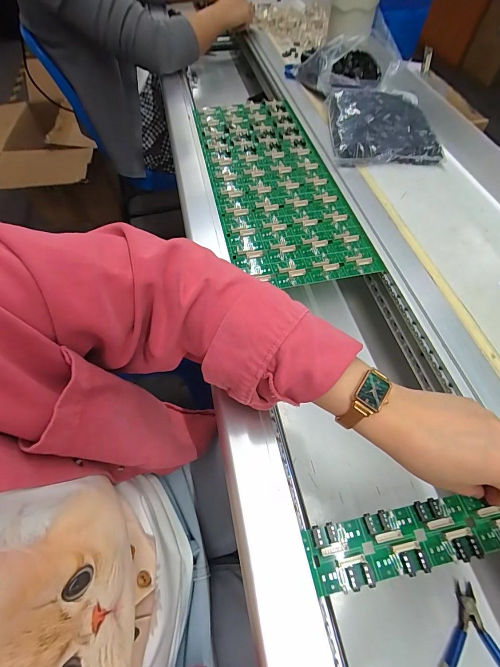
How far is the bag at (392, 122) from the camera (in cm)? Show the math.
Endpoints: (330, 135), (436, 135)
Physical size ~ 16.9 cm
Apparent size = 436 - 330 = 106 px
Focal length ~ 320 px
Distance from the camera = focal length * physical size / apparent size = 320 * 16.9 / 106 = 51.0 cm
